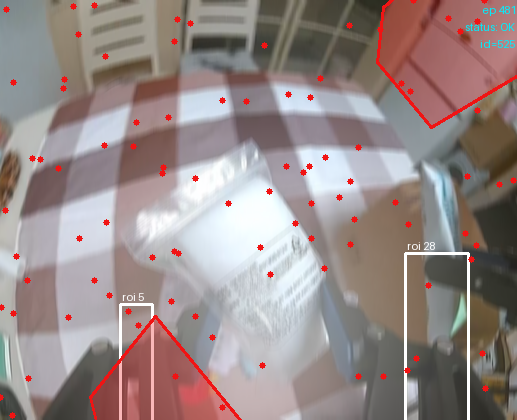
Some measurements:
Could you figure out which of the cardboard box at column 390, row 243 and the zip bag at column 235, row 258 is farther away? the cardboard box
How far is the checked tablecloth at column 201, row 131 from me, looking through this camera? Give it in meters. 0.377 meters
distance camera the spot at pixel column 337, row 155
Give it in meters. 0.402 meters
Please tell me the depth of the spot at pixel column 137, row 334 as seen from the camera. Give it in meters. 0.231 meters
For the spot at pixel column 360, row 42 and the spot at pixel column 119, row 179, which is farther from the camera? the spot at pixel column 360, row 42
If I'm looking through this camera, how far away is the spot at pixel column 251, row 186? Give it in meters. 0.121 meters
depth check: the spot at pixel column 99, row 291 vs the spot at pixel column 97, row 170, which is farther the spot at pixel column 97, row 170
